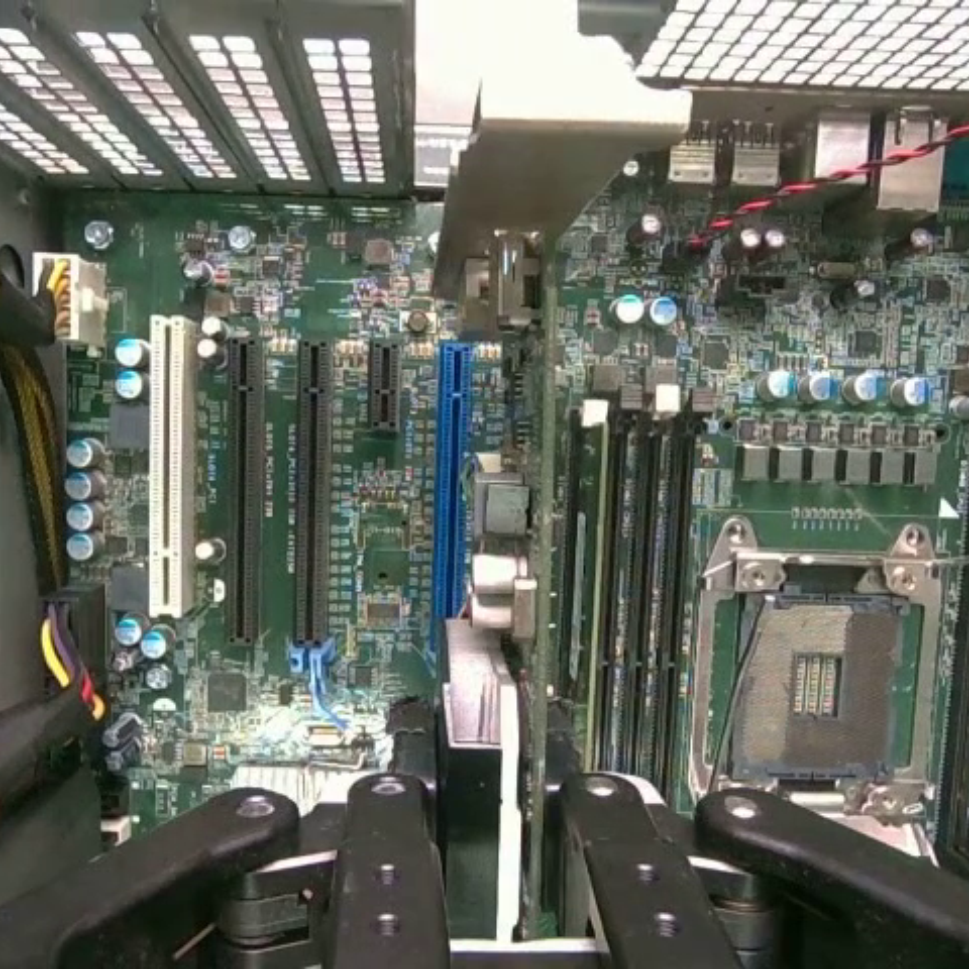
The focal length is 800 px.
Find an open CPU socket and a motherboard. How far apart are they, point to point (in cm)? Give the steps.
Open CPU socket: pixel (814, 687), depth: about 24.6 cm
Motherboard: pixel (354, 606), depth: about 24.1 cm
Gap across the image: about 14.5 cm
Depth gap = 24.6 - 24.1 = 0.5 cm
Distance = sqrt(gap across the image^2 + depth gap^2) = sqrt(14.5^2 + 0.5^2) = 14.5 cm
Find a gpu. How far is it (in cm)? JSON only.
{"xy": [475, 717], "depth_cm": 12.3}
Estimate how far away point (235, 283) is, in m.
0.233
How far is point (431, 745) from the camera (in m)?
0.130
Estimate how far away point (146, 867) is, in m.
0.088
